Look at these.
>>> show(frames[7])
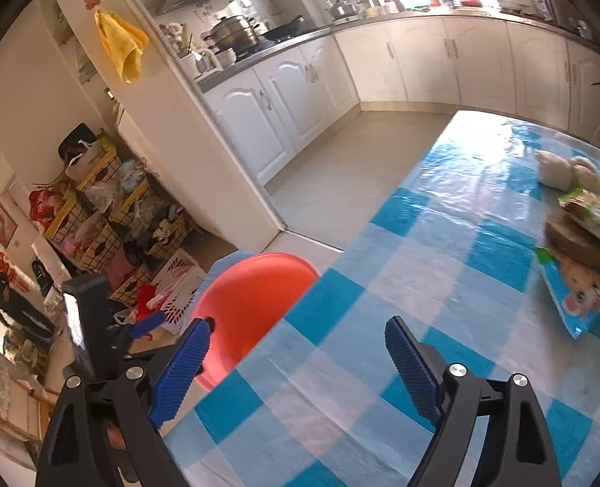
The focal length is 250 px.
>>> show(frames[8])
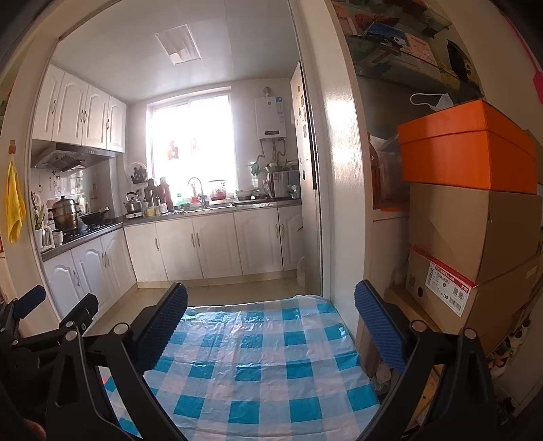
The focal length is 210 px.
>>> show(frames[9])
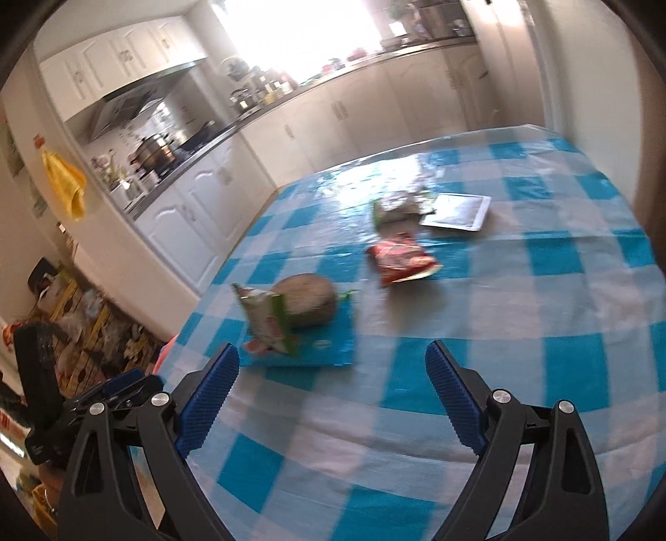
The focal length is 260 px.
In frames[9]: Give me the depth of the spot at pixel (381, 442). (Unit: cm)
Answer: roughly 13.7 centimetres
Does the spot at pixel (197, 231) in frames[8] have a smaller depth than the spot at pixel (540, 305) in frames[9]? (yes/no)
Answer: no
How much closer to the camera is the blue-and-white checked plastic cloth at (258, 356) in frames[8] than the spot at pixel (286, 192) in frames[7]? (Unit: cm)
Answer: 98.7 centimetres
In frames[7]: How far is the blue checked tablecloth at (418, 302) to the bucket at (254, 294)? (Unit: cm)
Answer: roughly 29.7 centimetres
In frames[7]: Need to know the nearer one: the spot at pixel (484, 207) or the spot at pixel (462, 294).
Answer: the spot at pixel (462, 294)
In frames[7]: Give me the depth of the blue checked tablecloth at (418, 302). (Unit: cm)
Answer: roughly 15.5 centimetres
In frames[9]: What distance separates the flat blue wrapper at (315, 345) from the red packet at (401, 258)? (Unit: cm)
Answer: roughly 10.3 centimetres
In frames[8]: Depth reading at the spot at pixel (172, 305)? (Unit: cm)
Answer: roughly 8.8 centimetres
